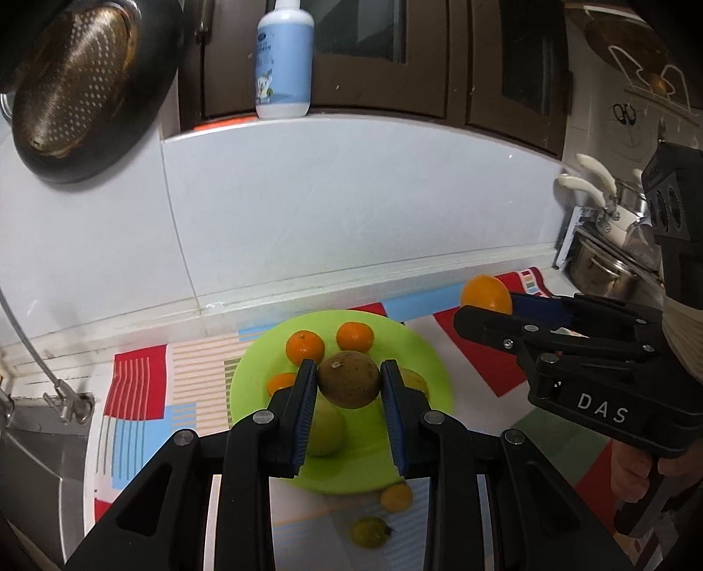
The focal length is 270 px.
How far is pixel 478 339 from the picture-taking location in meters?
0.128

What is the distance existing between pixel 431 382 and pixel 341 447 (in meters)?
0.113

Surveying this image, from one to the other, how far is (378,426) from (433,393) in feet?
0.211

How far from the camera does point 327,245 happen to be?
0.320 metres

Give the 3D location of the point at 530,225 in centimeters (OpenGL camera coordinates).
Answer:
(36.4, 14.4, -43.6)

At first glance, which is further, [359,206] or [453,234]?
[453,234]

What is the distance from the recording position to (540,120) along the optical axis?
0.368m

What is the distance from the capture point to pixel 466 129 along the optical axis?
1.137ft

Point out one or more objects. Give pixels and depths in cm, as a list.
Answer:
- green plate [422,352]: 29.2 cm
- brown fruit [348,384]: 10.5 cm

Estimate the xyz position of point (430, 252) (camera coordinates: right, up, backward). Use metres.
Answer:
(0.121, 0.068, -0.384)

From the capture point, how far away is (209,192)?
0.233 m

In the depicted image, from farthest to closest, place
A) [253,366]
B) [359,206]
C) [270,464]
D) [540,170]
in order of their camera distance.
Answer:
[540,170] > [359,206] > [253,366] > [270,464]

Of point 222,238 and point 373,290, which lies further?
point 373,290

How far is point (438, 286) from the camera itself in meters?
0.400

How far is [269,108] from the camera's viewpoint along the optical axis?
0.711 feet

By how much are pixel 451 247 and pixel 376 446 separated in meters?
0.307

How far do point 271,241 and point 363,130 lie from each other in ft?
0.527

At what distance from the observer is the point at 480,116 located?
1.107 feet
